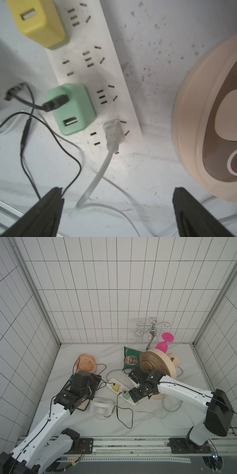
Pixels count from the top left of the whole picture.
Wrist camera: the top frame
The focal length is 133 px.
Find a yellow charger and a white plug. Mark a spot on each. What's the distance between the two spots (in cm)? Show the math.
Yellow charger: at (39, 22), depth ~ 10.6 cm
White plug: at (113, 131), depth ~ 14.4 cm
Offset across the image ~ 10.3 cm
Depth offset = 14.4 - 10.6 = 3.8 cm
Distance = sqrt(offset across the image**2 + depth offset**2) = sqrt(10.3**2 + 3.8**2) = 11.0 cm
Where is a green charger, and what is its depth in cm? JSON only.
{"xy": [74, 109], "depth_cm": 11.3}
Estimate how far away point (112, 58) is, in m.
0.149
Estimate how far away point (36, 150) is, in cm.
20.0
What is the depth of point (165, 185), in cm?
20.5
